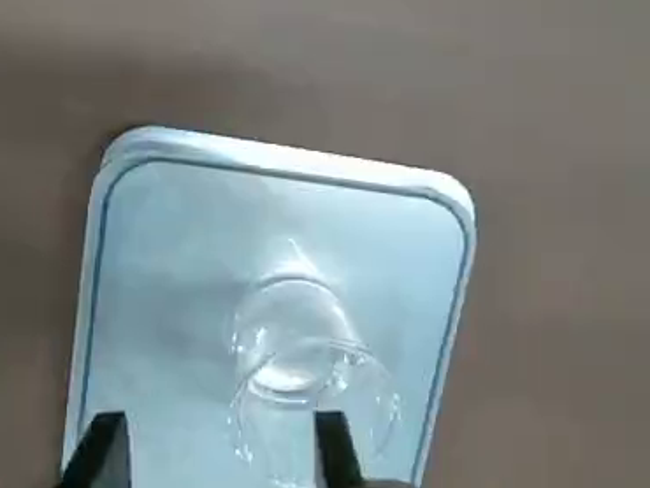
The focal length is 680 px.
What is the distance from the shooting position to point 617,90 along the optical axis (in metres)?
0.291

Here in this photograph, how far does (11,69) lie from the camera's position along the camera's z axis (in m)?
0.246

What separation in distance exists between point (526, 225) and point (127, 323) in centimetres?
17.1

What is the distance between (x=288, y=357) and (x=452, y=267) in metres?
0.070

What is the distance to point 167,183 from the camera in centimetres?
23.5

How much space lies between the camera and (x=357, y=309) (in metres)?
0.260

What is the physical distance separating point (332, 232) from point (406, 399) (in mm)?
75

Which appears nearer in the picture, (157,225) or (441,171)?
(157,225)

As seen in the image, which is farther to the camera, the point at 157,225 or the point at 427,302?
the point at 427,302

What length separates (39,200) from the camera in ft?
0.857

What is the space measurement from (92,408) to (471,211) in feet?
0.535

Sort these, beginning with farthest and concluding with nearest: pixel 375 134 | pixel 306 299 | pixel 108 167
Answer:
pixel 375 134
pixel 306 299
pixel 108 167

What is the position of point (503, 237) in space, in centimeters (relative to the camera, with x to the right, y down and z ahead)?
(7.6, -0.3, 30.0)

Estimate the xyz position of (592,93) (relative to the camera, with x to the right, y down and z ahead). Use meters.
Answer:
(0.111, -0.063, 0.290)

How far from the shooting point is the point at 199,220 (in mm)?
240

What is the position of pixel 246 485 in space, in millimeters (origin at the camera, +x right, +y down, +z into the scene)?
(-32, 96, 276)

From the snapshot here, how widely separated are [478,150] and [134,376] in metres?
0.165

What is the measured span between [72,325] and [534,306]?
0.655 feet

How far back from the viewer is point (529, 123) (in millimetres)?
288

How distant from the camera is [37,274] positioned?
0.269 meters

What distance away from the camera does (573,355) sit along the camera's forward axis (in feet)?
1.054

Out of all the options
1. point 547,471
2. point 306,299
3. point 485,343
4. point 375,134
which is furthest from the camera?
point 547,471
